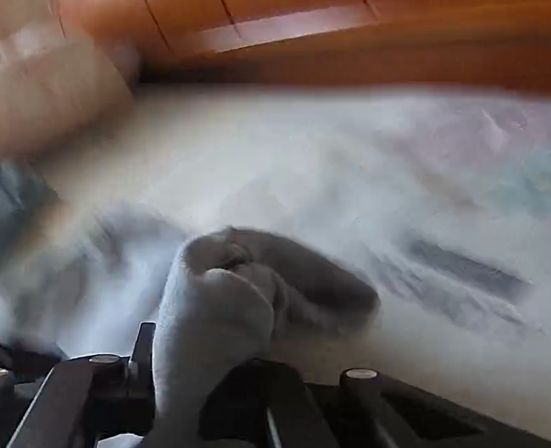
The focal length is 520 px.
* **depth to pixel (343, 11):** 0.452 m
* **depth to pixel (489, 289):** 0.199 m
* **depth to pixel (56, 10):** 1.407 m
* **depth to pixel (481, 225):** 0.233 m
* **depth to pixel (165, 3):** 0.758 m
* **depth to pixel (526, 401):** 0.151 m
